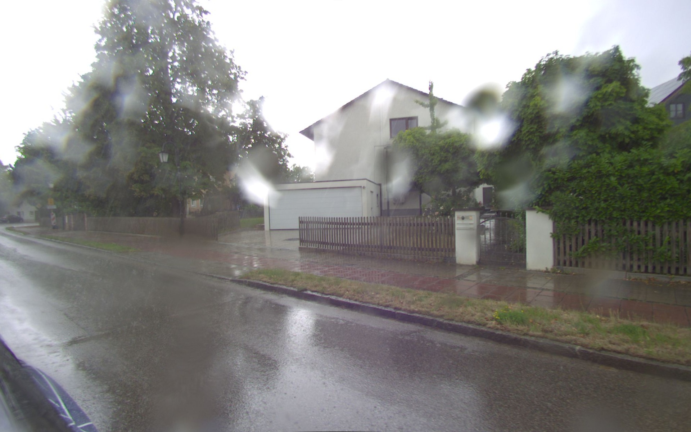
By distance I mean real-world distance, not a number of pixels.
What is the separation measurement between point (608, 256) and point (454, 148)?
6.26 metres

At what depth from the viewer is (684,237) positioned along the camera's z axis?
6.32m

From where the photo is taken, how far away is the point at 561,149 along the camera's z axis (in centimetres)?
732

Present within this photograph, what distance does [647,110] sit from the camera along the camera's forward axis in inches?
271

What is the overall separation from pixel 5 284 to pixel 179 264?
12.7 ft

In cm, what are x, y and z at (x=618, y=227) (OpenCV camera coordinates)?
(525, 24, 677)

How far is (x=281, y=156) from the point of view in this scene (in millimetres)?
24261

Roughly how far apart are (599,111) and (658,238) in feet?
8.17

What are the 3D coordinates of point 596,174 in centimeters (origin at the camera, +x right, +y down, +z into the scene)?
(497, -77, 695)

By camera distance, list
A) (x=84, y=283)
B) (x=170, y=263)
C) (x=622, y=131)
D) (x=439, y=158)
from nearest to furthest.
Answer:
1. (x=622, y=131)
2. (x=84, y=283)
3. (x=170, y=263)
4. (x=439, y=158)

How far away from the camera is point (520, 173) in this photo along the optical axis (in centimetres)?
778

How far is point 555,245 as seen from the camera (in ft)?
24.3

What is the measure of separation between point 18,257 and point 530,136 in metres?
17.8

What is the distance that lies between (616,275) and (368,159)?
19.4 m

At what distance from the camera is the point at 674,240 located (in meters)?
6.35

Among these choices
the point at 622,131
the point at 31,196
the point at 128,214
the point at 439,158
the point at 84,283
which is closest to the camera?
the point at 622,131

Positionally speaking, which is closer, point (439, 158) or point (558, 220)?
point (558, 220)

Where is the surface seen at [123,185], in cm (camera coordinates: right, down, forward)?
(-1383, -181, 2297)

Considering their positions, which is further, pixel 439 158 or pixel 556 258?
pixel 439 158

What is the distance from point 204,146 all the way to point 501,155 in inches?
741

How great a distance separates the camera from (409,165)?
13323mm

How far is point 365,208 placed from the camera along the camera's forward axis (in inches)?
760

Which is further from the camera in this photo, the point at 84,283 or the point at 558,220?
the point at 84,283
